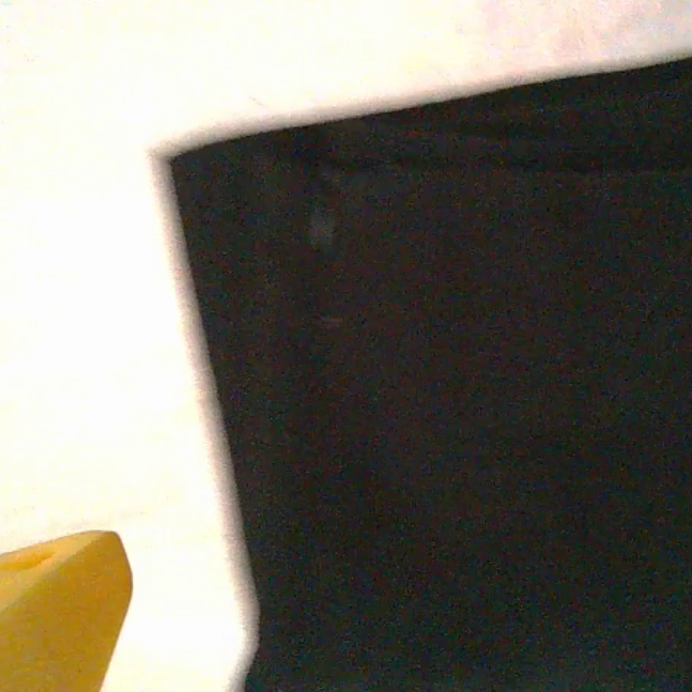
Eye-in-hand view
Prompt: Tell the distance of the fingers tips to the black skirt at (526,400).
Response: 10.5cm

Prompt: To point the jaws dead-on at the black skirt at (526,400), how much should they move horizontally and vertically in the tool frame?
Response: right by 3.9cm, down by 2.8cm

